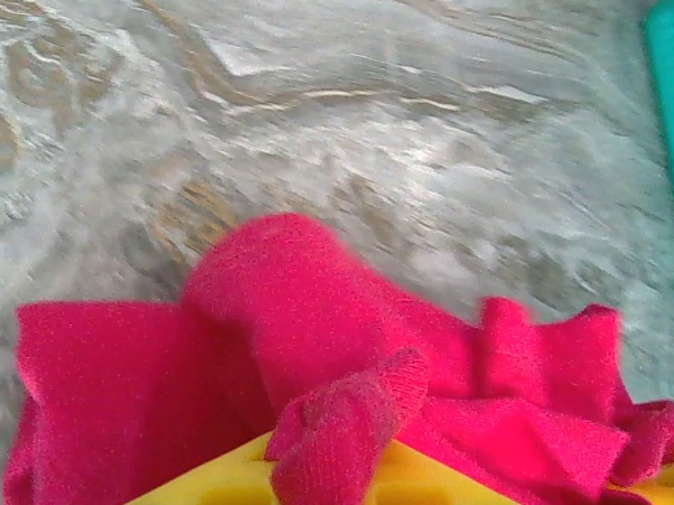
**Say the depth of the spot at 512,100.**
Looks like 27.3 cm.

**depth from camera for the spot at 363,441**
Its depth is about 7.0 cm.

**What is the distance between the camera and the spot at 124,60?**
Somewhere near 15.1 cm.

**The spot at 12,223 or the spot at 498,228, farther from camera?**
The spot at 498,228.

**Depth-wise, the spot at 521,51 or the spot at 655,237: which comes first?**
The spot at 521,51, it seems.

